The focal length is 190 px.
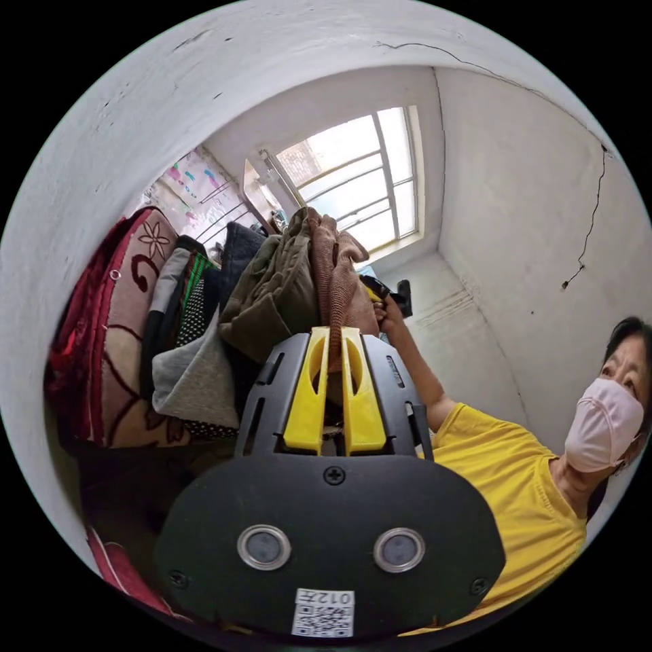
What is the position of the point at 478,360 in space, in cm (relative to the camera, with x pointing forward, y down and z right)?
(249.6, 45.8, 241.2)

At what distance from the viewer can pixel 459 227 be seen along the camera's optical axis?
2.35 metres

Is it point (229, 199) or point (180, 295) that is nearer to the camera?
point (180, 295)

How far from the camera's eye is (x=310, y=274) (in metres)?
0.21

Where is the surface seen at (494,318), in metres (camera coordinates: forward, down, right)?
(2.390, -0.205, 2.670)

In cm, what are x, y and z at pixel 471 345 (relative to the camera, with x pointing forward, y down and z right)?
(259.8, 22.1, 231.9)

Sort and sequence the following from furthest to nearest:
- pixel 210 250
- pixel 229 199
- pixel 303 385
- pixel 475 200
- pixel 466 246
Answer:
pixel 466 246 > pixel 475 200 > pixel 229 199 > pixel 210 250 > pixel 303 385

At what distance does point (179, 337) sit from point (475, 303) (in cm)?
379.4

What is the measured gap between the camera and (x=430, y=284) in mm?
3114

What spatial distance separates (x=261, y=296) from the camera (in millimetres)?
182

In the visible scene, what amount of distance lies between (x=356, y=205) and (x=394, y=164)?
808mm

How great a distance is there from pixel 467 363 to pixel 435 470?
11.033ft

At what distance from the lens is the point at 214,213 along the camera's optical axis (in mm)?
981

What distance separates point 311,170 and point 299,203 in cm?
44.3

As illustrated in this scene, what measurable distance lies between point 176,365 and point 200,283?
269 mm

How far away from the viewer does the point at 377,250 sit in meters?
3.12

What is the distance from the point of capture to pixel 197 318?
0.29 meters

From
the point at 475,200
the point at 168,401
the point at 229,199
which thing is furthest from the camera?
the point at 475,200

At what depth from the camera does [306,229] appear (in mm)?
267

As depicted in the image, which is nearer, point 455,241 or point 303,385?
point 303,385

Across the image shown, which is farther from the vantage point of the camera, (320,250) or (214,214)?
(214,214)

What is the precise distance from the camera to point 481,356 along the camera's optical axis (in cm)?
249.0

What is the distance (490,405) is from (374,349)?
353.4 centimetres
